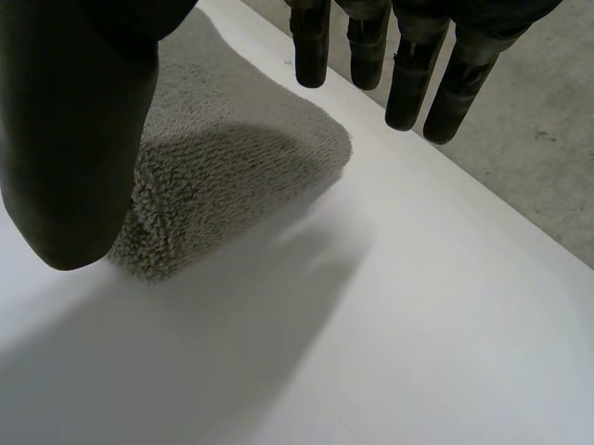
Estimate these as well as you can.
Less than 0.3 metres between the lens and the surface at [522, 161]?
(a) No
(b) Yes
(a) No

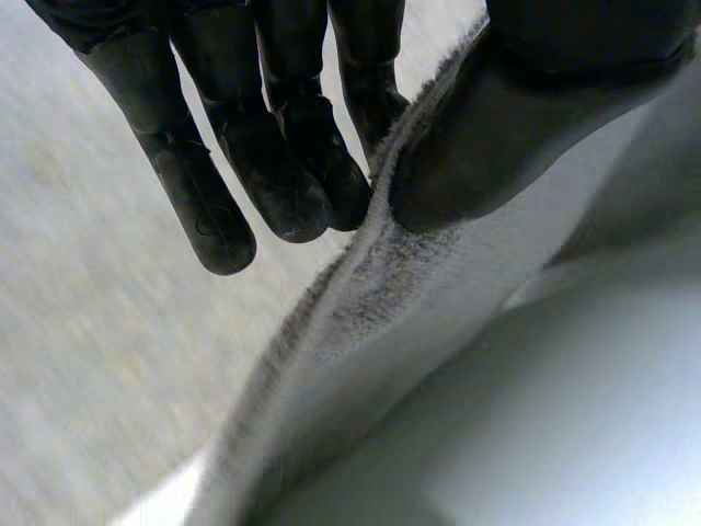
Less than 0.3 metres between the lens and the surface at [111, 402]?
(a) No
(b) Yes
(a) No

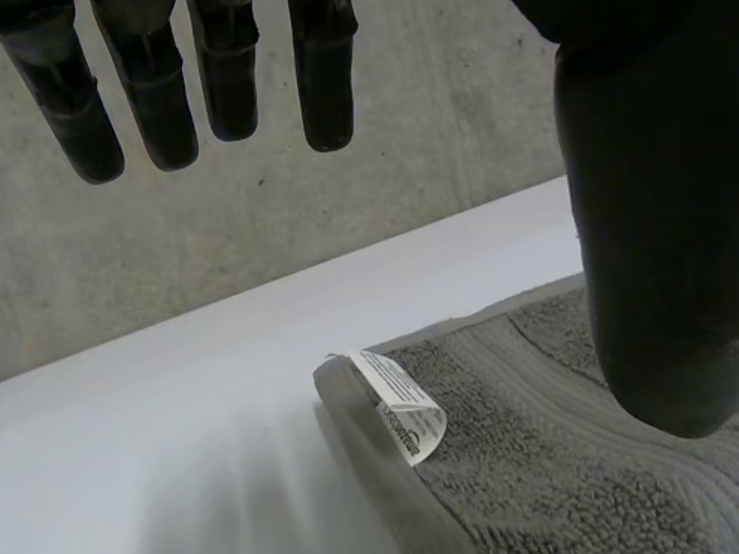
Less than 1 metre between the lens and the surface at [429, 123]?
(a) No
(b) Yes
(b) Yes

